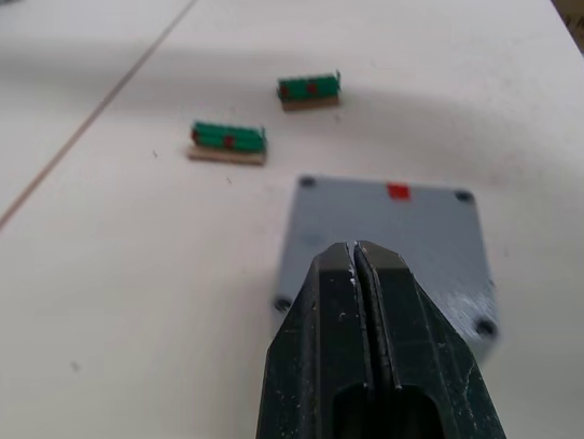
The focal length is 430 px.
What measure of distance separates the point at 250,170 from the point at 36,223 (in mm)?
127

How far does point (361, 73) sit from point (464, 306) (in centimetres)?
26.6

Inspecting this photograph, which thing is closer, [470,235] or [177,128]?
[470,235]

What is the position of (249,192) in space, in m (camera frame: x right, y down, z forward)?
(-0.026, -0.016, 0.259)

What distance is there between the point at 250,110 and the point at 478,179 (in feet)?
0.553

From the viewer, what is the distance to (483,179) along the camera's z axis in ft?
0.870

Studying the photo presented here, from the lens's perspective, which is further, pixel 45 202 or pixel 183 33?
pixel 183 33

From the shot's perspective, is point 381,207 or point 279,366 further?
point 381,207

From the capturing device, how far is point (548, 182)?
26.3 cm

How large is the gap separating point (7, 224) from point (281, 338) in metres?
0.242

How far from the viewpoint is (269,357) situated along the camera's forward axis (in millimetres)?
63

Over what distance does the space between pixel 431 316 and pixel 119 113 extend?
12.10 inches

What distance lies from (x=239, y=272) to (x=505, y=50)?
1.125 ft

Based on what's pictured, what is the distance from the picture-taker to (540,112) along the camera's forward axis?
0.319m

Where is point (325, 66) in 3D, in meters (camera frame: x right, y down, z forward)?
(0.029, -0.131, 0.363)

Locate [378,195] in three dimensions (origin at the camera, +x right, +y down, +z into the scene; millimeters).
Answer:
(36, -10, 175)

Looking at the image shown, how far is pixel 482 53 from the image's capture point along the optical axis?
385 mm

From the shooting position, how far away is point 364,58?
0.373 metres

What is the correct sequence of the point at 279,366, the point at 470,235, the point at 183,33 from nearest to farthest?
the point at 279,366
the point at 470,235
the point at 183,33

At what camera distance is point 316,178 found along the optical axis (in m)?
0.184

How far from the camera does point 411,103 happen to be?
326 millimetres

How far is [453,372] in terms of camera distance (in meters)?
0.059

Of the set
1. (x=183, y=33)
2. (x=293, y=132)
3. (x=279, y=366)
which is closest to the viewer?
(x=279, y=366)
